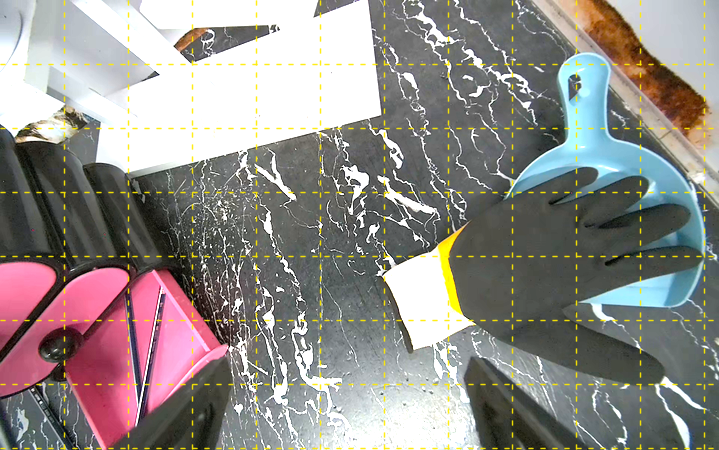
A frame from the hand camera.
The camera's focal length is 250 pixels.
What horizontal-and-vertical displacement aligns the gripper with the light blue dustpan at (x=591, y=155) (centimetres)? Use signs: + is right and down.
[+21.6, -4.1]
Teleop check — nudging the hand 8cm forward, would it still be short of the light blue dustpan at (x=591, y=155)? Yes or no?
yes
